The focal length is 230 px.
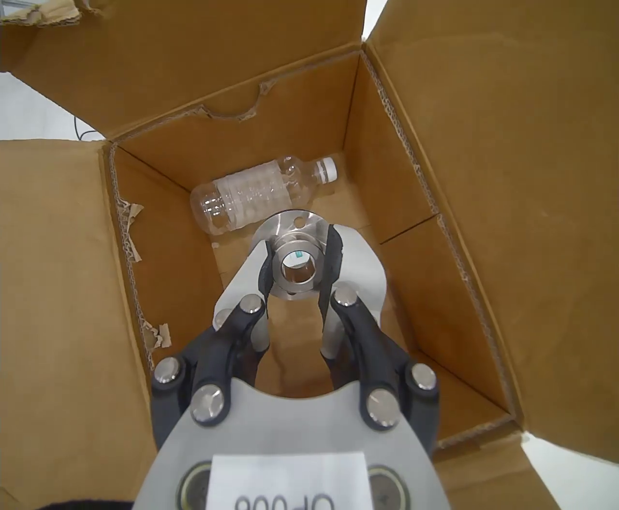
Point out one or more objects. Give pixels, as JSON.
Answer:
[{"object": "metal flanged ring", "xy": [286, 226]}, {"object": "clear plastic bottle", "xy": [252, 194]}]

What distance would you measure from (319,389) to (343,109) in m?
0.33

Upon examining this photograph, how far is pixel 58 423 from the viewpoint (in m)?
0.13

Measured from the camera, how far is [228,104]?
0.20m

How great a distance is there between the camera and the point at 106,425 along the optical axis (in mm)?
146

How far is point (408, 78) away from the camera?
0.15 m

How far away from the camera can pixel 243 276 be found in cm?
10.6

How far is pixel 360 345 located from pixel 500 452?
0.15 meters

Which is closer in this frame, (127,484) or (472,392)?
(127,484)

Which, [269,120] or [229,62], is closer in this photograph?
[229,62]

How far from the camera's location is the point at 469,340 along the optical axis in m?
0.16

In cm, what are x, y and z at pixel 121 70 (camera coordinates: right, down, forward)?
(-11.9, -12.0, 14.4)

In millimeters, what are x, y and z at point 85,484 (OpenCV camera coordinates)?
(-137, 152, 130)

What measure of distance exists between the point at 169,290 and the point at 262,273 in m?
0.15

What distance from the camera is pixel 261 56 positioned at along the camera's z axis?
0.549ft

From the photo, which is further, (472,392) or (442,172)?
(472,392)

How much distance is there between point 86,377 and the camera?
14.9 cm

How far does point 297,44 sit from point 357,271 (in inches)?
7.04
